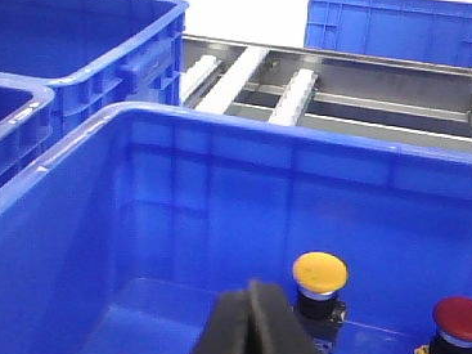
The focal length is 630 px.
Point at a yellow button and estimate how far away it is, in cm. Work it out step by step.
Position in the image: (320, 273)
Edge pixels: (293, 272), (346, 272)
Apparent span = 346 − 293 = 53 px
True span ≈ 3.5 cm
Distance from the camera = focal length × true span ÷ apparent span = 630 × 3.5 ÷ 53 = 41.6 cm
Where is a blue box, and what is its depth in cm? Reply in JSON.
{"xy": [351, 22], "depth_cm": 113.3}
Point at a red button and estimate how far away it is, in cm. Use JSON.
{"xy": [461, 316], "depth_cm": 39.6}
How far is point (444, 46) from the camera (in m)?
1.108
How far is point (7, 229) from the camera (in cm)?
32.8
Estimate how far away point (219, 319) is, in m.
0.100
